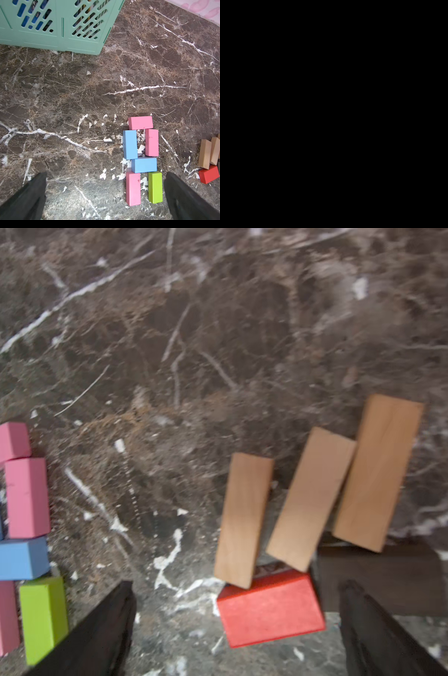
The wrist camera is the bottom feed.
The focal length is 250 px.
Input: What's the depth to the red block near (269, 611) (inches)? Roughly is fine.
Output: approx. 6 in
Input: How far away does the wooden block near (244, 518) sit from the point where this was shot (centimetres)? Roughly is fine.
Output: approx. 15 cm
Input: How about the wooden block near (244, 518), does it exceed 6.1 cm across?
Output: no
